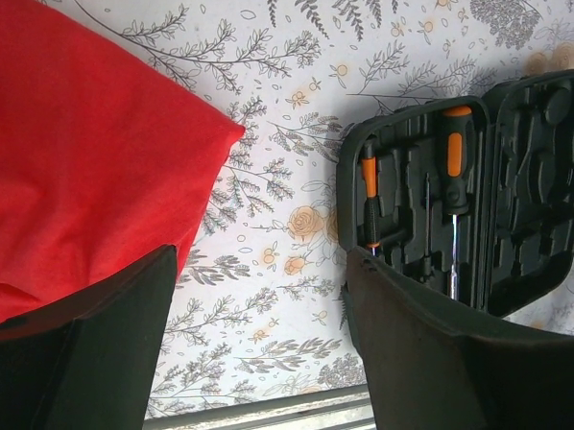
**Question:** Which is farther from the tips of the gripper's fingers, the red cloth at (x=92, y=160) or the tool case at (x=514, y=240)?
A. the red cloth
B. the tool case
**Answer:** B. the tool case

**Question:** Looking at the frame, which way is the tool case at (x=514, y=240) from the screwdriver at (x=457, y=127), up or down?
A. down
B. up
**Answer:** A. down

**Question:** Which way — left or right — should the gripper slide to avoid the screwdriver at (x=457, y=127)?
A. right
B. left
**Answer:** B. left

